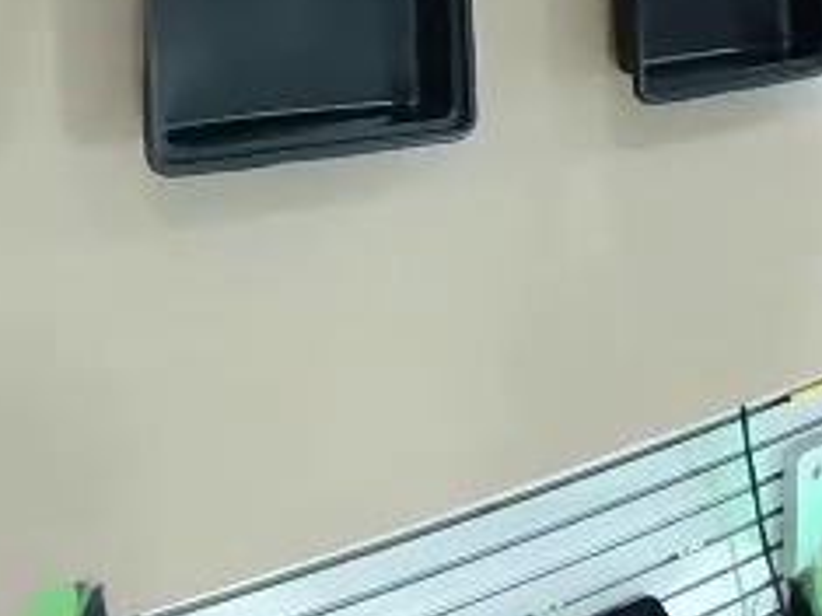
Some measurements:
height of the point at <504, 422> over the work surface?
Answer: It's 0.0 centimeters up.
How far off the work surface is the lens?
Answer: It's 46.7 centimeters up.
